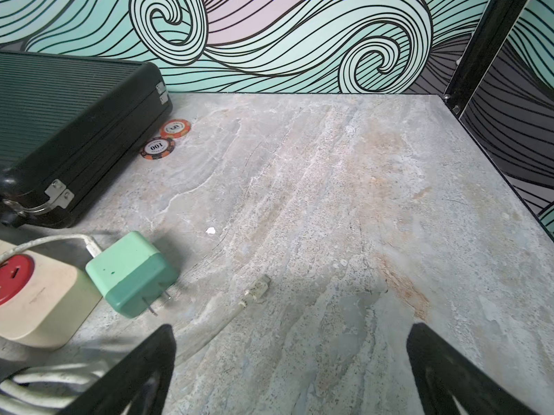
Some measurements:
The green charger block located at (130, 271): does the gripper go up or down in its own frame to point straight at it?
down
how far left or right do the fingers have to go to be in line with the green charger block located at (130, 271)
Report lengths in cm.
left by 11.5 cm
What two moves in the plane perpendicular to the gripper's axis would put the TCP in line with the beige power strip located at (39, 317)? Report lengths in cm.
left by 15.8 cm and down by 3.8 cm
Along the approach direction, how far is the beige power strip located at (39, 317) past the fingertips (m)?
around 0.039 m
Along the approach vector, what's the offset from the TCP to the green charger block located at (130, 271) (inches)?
around 2.6 in
